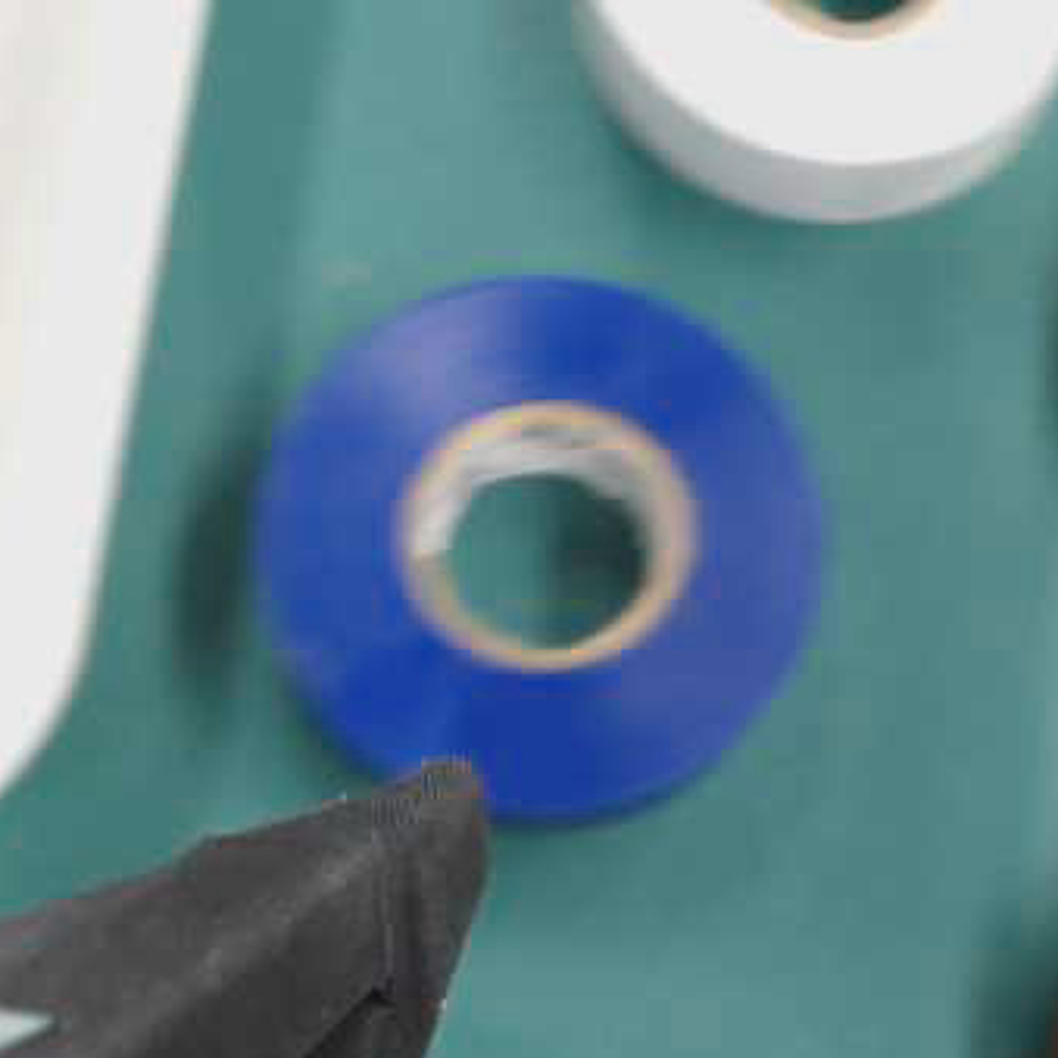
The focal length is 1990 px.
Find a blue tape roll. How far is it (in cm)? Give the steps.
Position in the image: (497, 376)
Opposite edges: (274, 448), (800, 636)
Apparent size = sqrt((800 - 274)**2 + (636 - 448)**2) = 559 px
Actual size ~ 7.3 cm
Depth = focal length * actual size / apparent size = 1990 * 7.3 / 559 = 26.0 cm
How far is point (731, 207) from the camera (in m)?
0.300
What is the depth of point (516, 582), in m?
0.280
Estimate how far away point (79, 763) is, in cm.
26.4
